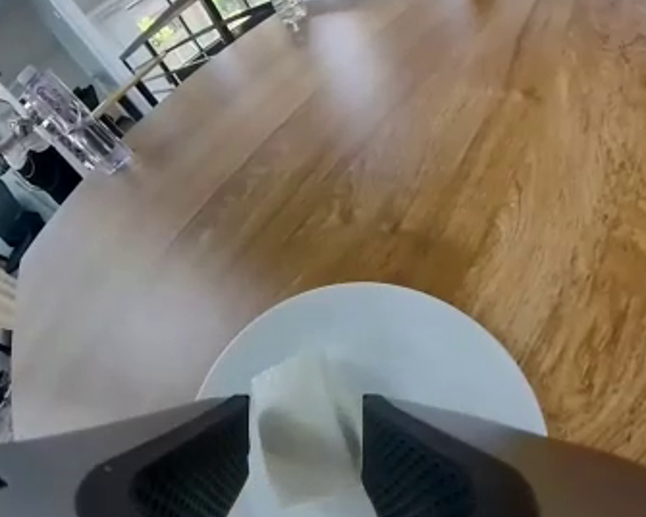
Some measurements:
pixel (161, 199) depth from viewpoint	11.1 in.
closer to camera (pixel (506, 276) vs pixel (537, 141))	Pixel (506, 276).
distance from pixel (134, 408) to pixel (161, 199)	8.4 in.
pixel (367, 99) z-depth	9.2 in.
